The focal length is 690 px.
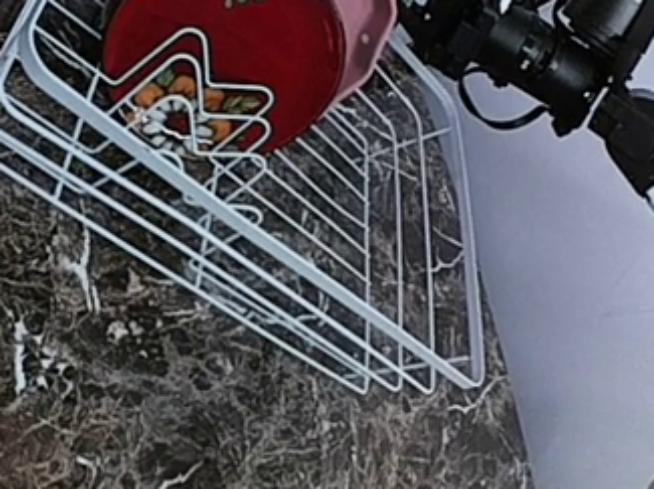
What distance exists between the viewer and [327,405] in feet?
1.765

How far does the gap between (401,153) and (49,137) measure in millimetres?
511

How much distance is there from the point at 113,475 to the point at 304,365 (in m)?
0.203

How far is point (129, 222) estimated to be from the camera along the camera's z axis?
42.7cm

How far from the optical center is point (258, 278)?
0.516 meters

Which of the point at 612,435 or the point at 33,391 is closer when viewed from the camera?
the point at 33,391

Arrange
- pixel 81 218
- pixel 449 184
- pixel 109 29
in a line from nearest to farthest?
pixel 81 218 → pixel 109 29 → pixel 449 184

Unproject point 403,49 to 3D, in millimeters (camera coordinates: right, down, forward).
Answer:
(110, -269, 934)

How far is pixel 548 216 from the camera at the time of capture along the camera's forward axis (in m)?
0.929

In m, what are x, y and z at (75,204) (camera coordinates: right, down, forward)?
(-0.150, -0.023, 0.394)

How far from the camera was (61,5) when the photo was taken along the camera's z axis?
1.391ft

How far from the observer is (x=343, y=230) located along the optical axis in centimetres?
64.2

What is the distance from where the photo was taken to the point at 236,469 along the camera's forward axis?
0.435 m

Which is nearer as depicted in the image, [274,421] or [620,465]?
[274,421]

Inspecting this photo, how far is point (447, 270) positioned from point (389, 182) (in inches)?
5.33

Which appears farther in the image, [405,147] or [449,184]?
[449,184]

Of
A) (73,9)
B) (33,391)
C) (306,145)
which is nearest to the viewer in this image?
(33,391)

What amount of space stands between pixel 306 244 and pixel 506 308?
18.33 inches

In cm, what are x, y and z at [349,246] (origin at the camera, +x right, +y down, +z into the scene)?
(2.0, 0.2, 64.2)

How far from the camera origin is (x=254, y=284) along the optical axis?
1.677 ft

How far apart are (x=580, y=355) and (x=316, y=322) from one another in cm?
49.2

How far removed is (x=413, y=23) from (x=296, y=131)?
0.124m

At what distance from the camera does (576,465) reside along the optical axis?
2.886 ft
